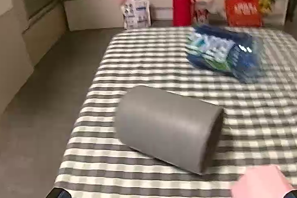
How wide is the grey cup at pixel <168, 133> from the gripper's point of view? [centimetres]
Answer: ~6.8 centimetres.
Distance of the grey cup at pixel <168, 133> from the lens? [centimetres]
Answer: ~23.6 centimetres.
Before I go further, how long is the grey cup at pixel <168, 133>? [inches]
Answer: ~4.7 inches.
